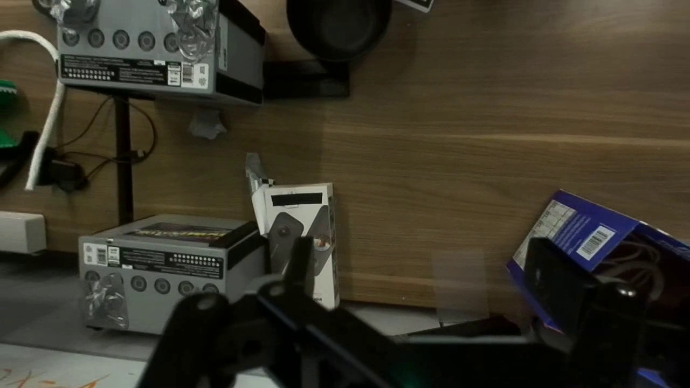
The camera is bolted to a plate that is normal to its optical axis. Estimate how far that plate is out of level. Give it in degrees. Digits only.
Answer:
11
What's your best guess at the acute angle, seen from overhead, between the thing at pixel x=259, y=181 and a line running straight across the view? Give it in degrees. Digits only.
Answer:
67
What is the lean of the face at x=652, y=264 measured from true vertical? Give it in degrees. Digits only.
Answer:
84
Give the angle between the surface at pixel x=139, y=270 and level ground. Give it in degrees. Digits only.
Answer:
1
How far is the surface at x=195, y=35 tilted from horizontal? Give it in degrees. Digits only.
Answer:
11
